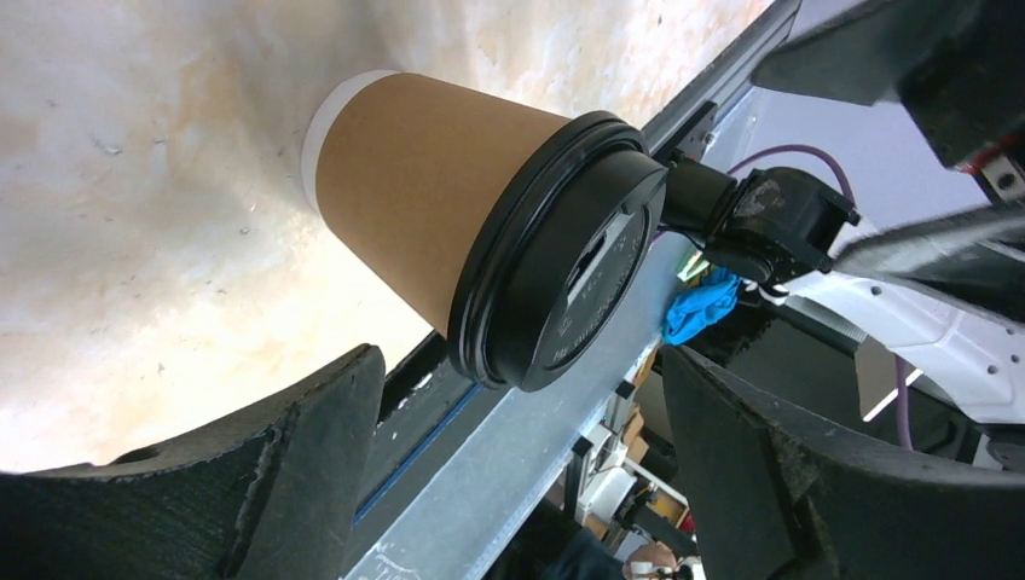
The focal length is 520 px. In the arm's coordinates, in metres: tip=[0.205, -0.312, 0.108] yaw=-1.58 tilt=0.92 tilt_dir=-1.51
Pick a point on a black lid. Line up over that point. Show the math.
Black lid: pixel (560, 247)
Where the gripper would land: (521, 357)
Offset right in the picture ≈ 0.009 m
Offset up in the picture ≈ 0.039 m
Picture right, in the arm's axes = (cos(yaw), sin(yaw)) = (cos(-1.58), sin(-1.58)) = (-0.009, -1.000)
Picture up, in the arm's axes = (-sin(yaw), cos(yaw)) = (1.000, -0.009)
Move = offset right × picture right + offset up × picture up = 0.009 × (-0.009, -1.000) + 0.039 × (1.000, -0.009) = (0.039, -0.009) m
New position = tip + move = (0.205, -0.312) + (0.039, -0.009) = (0.244, -0.321) m
Length of the move = √(0.039² + (-0.009)²) = 0.040 m
Already lined up (within 0.02 m)? 0.040 ≥ 0.02, so no
